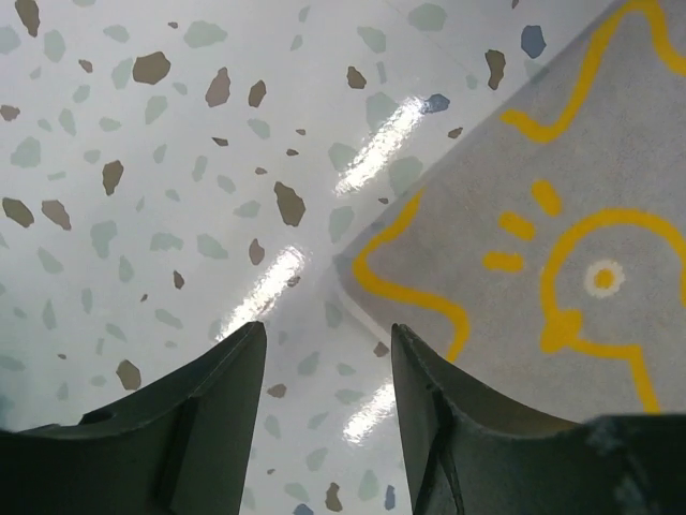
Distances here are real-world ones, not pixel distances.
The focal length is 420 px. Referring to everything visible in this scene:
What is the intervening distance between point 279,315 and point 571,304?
161 millimetres

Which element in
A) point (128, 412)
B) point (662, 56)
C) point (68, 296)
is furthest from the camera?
point (68, 296)

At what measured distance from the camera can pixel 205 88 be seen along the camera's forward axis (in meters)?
0.220

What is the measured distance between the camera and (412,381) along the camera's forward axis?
0.104 m

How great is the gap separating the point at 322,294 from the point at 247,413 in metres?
0.115

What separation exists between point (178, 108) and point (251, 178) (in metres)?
0.053

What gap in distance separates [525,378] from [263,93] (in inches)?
8.31

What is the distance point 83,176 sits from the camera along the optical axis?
23.0 cm

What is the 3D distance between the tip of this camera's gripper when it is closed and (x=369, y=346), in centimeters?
9.2

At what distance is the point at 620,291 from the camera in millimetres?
223

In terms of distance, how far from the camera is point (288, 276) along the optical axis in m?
0.232

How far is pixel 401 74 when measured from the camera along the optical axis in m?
0.214

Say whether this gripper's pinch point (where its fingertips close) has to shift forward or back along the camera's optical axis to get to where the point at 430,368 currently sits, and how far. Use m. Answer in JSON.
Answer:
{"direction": "back", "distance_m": 0.050}

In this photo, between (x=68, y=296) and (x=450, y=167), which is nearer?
(x=450, y=167)

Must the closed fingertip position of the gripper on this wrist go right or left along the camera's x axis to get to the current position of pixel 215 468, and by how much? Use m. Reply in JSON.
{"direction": "left", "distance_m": 0.022}

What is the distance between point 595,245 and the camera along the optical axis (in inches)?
8.68

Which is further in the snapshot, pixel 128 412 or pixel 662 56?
pixel 662 56

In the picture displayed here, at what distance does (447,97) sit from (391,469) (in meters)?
0.211

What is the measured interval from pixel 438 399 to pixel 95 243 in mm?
226

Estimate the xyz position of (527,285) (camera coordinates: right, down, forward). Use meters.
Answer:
(0.096, 0.014, 0.226)

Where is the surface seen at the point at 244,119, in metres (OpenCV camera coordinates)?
(-0.056, -0.075, 0.221)

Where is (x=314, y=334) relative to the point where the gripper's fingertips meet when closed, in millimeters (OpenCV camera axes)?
(-12, 17, 88)

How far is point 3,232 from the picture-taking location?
23.8 centimetres

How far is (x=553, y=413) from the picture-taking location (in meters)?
0.235

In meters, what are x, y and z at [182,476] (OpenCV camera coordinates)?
(-0.030, 0.038, 0.073)

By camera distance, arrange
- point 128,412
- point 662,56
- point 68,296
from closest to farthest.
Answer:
point 128,412
point 662,56
point 68,296
